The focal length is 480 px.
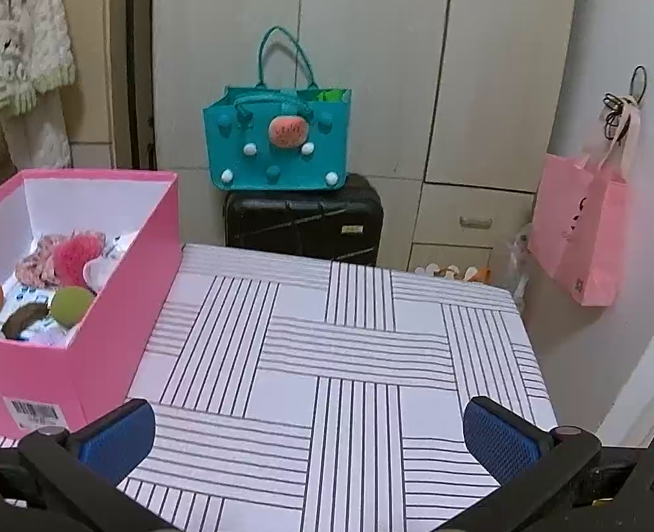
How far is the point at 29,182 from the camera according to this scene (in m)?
0.472

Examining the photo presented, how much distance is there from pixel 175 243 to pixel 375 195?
64.3 cm

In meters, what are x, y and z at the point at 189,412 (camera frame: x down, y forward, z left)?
(0.113, 0.352, 0.106)

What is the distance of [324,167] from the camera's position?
1000 millimetres

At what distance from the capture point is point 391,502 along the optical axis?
0.301m

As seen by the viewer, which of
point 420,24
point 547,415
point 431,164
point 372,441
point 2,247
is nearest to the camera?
point 372,441

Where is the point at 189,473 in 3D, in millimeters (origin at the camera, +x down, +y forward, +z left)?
(144, 305, 95)

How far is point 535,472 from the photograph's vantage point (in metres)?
0.074

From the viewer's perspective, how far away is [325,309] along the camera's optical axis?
1.598 ft

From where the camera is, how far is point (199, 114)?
1.096m

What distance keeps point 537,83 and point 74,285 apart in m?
1.147

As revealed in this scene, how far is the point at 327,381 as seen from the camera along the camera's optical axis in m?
0.399

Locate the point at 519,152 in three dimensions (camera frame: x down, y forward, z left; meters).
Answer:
(-0.307, 1.193, -0.515)

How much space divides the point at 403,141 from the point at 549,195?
38.2cm

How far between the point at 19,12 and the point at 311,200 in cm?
84.4

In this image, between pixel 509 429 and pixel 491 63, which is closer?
pixel 509 429

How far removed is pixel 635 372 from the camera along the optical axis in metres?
0.751

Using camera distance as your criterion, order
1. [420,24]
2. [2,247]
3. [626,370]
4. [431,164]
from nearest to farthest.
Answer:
[2,247] < [626,370] < [420,24] < [431,164]

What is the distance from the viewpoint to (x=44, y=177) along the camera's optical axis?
469 millimetres

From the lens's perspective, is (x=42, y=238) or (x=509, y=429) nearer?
(x=509, y=429)

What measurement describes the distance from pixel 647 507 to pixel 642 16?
3.552ft

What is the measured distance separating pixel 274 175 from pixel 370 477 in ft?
2.541

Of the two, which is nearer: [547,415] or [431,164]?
[547,415]
